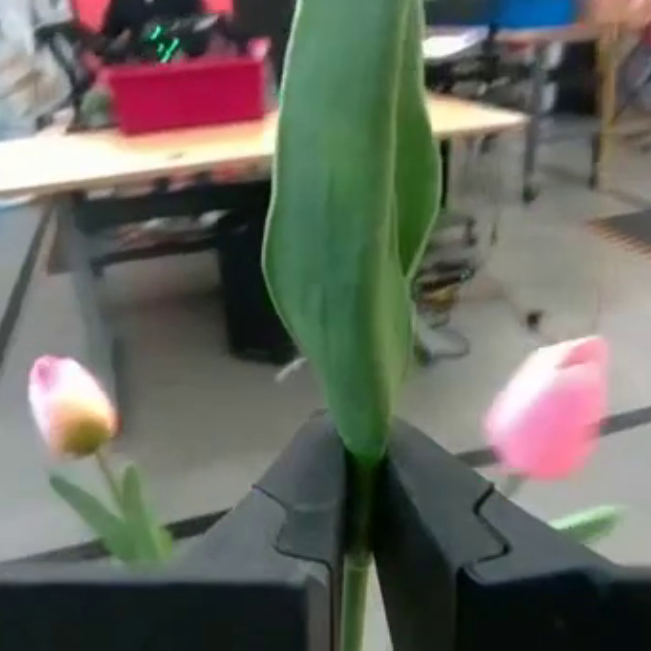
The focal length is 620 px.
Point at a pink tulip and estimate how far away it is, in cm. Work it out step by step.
Location: (550, 405)
Edges: (543, 478), (548, 346)
Apparent size = √((548 - 543)² + (478 - 346)²) = 132 px
True size ≈ 4.2 cm
Depth = focal length · true size / apparent size = 620 · 4.2 / 132 = 19.7 cm
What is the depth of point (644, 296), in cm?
267.2
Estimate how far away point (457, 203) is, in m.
3.825
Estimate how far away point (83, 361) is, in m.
2.498
